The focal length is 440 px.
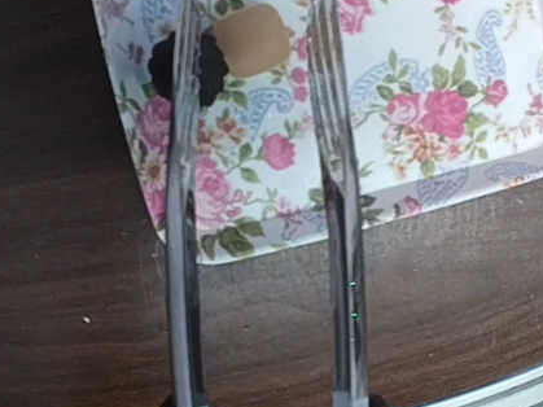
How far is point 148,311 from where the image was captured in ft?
0.67

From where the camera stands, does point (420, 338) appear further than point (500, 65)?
Yes

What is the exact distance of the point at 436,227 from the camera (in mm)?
207

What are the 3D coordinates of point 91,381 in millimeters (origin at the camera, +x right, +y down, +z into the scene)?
(-98, 98, 213)

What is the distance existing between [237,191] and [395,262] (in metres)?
0.09

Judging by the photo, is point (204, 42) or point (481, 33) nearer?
point (204, 42)

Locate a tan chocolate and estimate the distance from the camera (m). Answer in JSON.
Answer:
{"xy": [257, 42], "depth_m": 0.159}

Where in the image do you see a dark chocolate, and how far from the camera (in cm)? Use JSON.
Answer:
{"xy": [213, 73], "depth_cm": 15.3}

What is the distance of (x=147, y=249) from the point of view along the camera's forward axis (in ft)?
0.63

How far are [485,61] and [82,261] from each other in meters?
0.21

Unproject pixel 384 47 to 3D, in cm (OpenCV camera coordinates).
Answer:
(4.8, -6.6, 17.4)

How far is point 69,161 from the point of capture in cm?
17.7

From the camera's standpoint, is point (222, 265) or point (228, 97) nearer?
point (228, 97)

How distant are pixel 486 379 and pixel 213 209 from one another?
0.21m

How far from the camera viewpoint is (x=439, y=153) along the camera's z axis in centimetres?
19.3

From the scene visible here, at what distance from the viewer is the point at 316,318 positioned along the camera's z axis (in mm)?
215

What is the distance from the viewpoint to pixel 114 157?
179 millimetres

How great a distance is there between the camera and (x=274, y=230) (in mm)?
187

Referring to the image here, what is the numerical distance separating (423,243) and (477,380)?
11.6cm
